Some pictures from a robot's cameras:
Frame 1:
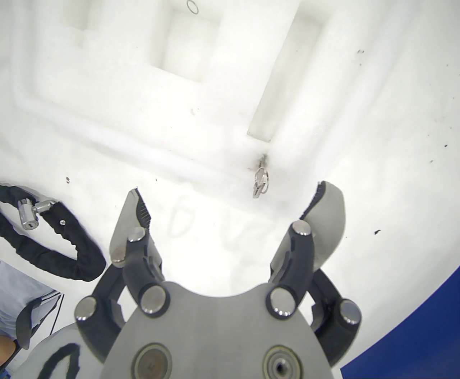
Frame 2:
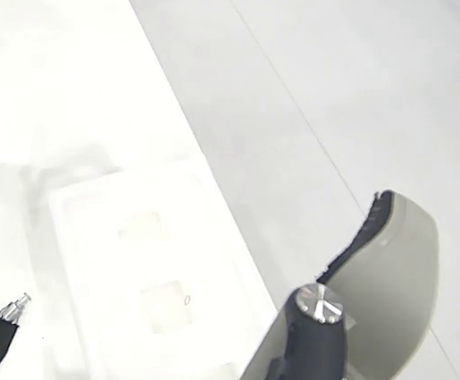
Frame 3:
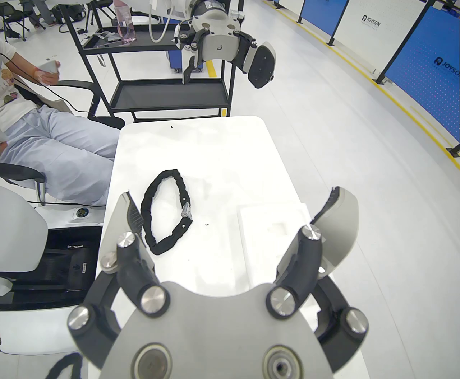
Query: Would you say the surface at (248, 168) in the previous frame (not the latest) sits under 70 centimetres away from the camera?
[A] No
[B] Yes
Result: A
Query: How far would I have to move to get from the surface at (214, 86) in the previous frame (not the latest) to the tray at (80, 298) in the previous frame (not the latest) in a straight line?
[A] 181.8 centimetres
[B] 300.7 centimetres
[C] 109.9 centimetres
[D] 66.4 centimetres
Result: C
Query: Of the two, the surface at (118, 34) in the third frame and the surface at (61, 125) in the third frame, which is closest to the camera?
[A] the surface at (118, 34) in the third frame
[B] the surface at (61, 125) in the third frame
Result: B
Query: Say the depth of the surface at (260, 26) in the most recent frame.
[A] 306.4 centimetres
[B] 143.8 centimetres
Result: A
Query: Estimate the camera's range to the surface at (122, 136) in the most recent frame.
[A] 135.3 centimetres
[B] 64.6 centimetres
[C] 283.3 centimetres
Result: B
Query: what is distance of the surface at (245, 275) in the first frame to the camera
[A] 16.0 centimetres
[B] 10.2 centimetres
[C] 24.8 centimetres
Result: C
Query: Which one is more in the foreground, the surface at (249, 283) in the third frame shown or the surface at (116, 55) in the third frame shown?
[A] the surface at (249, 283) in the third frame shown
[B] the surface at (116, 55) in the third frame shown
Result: A
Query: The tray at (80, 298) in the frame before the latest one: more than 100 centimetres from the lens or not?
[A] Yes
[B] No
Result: B
